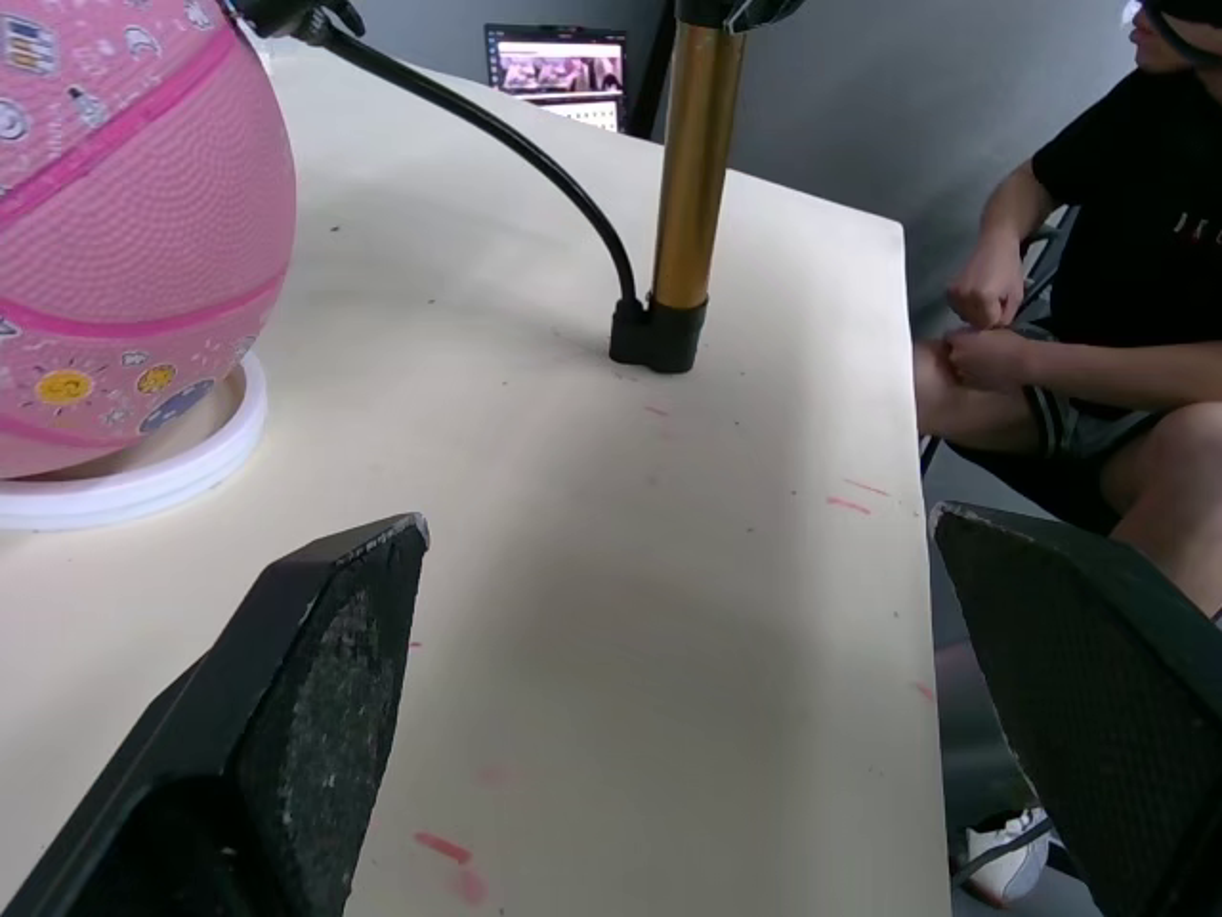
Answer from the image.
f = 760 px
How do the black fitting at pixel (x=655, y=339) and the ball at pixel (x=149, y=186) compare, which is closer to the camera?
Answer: The ball.
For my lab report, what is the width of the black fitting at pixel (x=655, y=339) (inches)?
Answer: Roughly 1.6 inches.
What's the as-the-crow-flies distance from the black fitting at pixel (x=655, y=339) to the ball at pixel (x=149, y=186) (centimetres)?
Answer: Roughly 23.2 centimetres.
